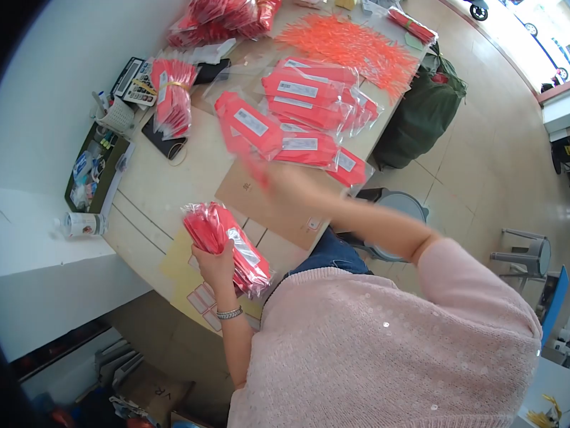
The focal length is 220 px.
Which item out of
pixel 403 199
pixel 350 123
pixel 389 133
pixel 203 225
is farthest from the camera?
pixel 389 133

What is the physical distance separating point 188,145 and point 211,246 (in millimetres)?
284

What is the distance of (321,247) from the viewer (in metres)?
0.58

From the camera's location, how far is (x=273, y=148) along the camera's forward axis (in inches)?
19.57

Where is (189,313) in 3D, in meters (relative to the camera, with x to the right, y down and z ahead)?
(-0.264, 0.263, 0.505)

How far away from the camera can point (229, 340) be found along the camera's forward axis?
0.33 m

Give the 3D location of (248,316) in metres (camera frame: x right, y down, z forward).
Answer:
(-0.100, 0.262, 0.517)

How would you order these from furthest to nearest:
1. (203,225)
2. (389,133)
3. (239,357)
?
(389,133) → (203,225) → (239,357)

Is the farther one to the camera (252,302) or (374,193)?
(374,193)

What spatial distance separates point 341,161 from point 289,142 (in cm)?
12.9

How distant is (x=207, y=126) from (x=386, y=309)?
558 millimetres

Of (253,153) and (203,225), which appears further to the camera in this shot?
(253,153)

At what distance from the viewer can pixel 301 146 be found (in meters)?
0.49

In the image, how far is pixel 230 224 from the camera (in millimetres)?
475

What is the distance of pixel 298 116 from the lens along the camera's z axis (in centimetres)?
48.9

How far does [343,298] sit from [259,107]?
0.48 metres

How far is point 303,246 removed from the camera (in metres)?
0.50

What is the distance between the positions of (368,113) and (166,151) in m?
0.55

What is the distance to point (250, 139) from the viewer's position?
0.50m

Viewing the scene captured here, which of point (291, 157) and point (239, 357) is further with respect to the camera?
point (291, 157)

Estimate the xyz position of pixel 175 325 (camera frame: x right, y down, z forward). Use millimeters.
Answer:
(-833, 813, 1317)

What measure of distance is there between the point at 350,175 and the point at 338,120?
5.40 inches

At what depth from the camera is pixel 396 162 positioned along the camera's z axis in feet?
3.74
